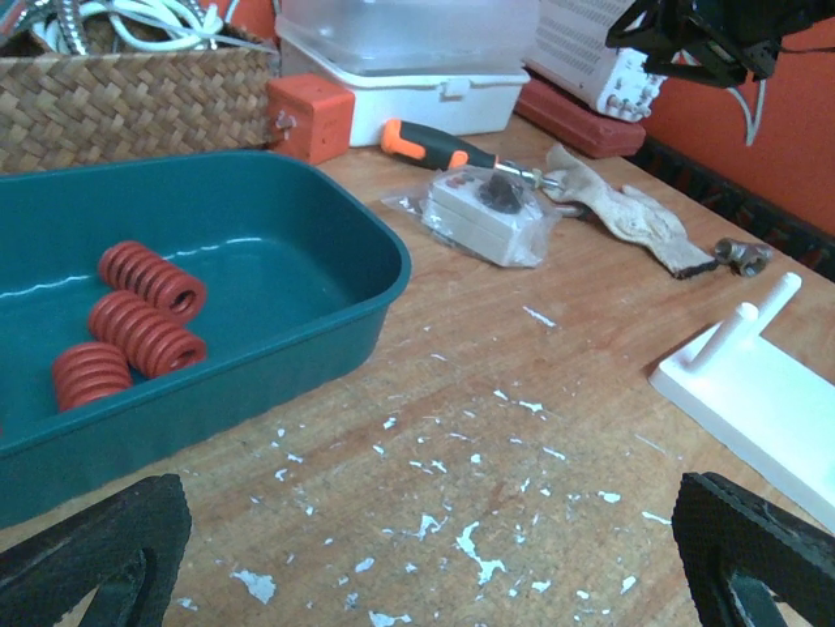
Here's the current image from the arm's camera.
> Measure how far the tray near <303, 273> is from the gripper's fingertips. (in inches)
10.5 in.
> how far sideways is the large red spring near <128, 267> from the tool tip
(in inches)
Left by 6.5 in.
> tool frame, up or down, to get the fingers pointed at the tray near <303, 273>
Down.
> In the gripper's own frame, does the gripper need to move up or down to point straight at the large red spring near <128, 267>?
Down.
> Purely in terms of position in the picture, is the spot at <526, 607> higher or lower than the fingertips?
Lower.
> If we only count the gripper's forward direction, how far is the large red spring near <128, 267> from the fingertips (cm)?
18.6 cm.
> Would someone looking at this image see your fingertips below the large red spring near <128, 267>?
Yes.
